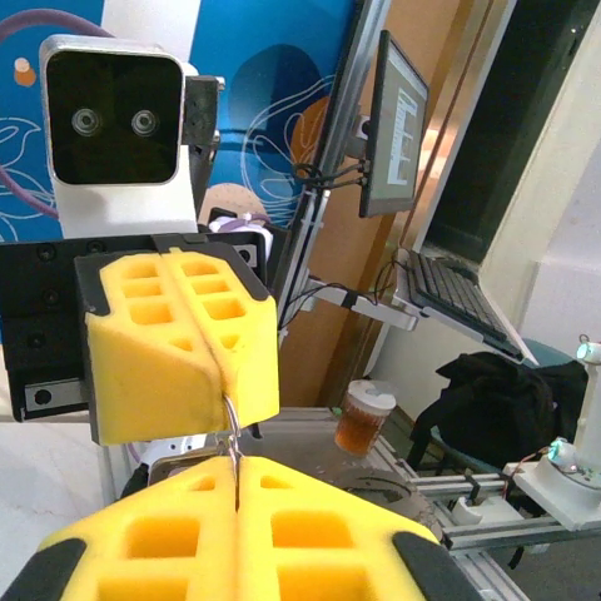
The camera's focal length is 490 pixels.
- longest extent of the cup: 0.150 m
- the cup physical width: 0.077 m
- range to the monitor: 0.705 m
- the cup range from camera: 0.898 m
